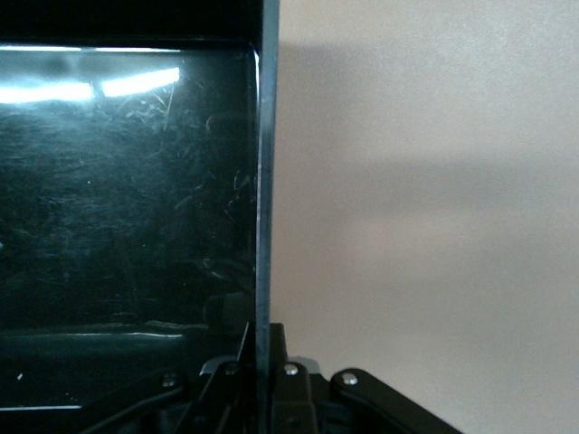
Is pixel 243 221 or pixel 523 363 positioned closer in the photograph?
pixel 243 221

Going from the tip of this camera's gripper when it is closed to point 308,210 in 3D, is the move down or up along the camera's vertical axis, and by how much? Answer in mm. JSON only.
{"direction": "up", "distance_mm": 64}

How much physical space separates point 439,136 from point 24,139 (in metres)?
0.222

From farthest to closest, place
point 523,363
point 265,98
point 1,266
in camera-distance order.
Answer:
point 523,363, point 1,266, point 265,98

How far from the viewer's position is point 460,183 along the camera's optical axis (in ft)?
0.653

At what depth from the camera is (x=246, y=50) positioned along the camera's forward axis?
0.583 ft

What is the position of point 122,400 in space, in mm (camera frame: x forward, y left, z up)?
(102, 50, -53)

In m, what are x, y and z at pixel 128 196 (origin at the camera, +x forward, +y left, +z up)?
(0.193, 0.091, 0.012)

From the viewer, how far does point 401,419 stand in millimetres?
94

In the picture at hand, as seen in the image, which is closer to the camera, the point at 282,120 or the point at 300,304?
the point at 282,120

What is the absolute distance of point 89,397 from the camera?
216mm

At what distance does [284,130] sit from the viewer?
0.617ft

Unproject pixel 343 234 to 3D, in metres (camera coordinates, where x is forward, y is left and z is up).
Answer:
(0.204, -0.030, -0.009)

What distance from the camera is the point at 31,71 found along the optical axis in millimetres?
175

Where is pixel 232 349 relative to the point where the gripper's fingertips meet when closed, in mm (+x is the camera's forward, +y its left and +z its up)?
(50, 25, -21)

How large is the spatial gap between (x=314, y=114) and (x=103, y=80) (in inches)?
4.34

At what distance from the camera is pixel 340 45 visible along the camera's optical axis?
179 mm

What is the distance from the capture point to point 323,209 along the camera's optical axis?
200mm

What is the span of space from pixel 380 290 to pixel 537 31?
16.3 centimetres

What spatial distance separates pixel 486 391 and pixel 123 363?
0.238m

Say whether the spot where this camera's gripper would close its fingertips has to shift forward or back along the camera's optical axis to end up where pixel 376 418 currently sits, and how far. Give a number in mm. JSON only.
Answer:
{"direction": "back", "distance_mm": 69}

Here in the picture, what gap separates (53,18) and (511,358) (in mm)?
320

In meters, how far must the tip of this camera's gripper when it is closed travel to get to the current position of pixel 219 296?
0.056

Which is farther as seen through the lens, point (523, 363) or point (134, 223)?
point (523, 363)

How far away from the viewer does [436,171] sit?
0.197 metres

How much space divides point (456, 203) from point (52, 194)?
0.227 m

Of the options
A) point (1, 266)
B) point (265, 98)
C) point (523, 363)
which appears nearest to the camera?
point (265, 98)
